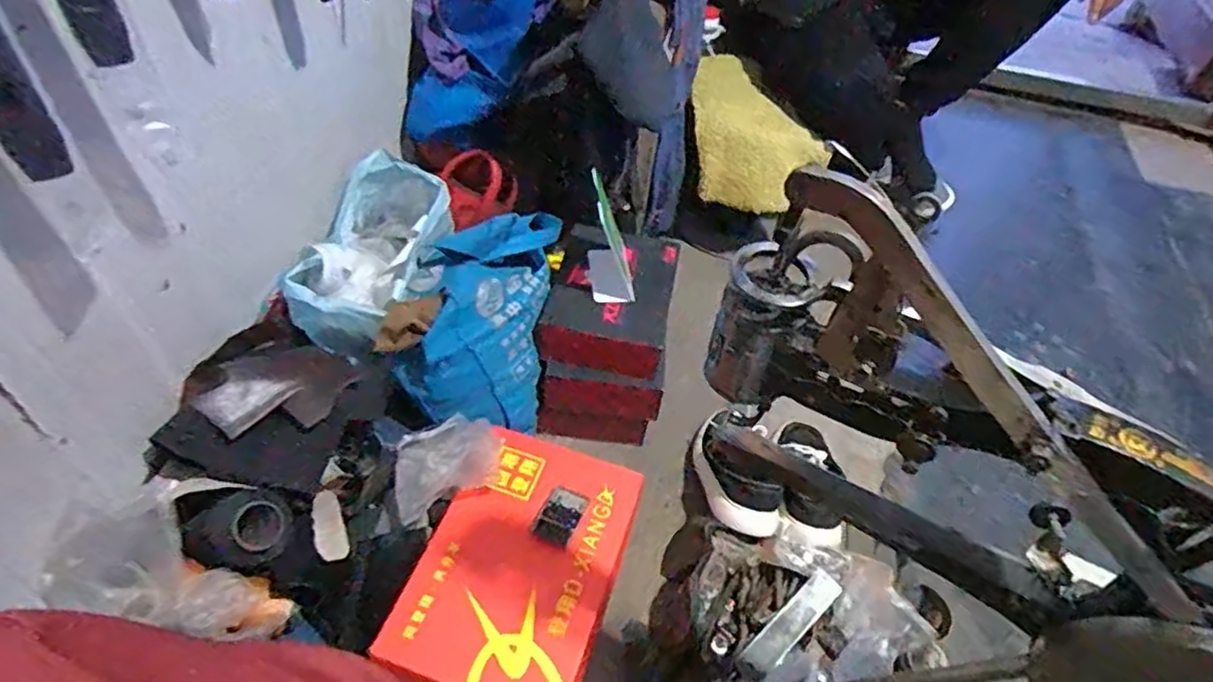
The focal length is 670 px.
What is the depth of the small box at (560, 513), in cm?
80.3
